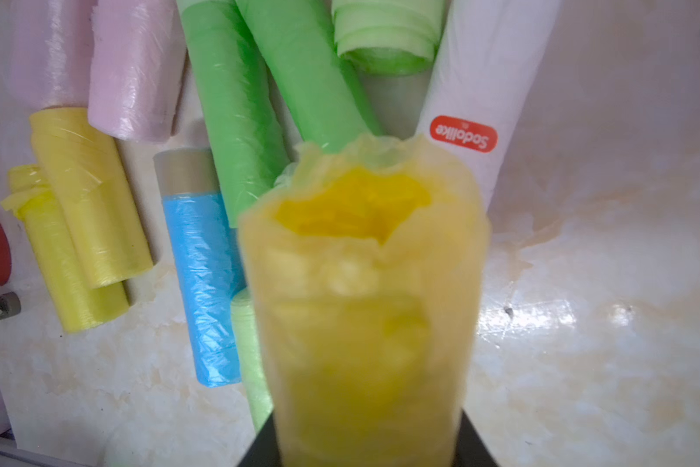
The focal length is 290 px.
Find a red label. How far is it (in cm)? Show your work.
Location: (458, 132)
Endpoints: (431, 124), (496, 142)
Apparent size = sqrt((496 - 431)^2 + (142 - 124)^2) = 67 px
True size ≈ 2.8 cm
Depth = focal length * true size / apparent size = 290 * 2.8 / 67 = 12.1 cm
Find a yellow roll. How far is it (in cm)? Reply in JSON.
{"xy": [75, 153], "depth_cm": 21.7}
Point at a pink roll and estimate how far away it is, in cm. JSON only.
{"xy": [139, 39], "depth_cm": 17.6}
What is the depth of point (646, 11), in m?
0.129
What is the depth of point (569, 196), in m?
0.149
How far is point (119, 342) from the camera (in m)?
0.299
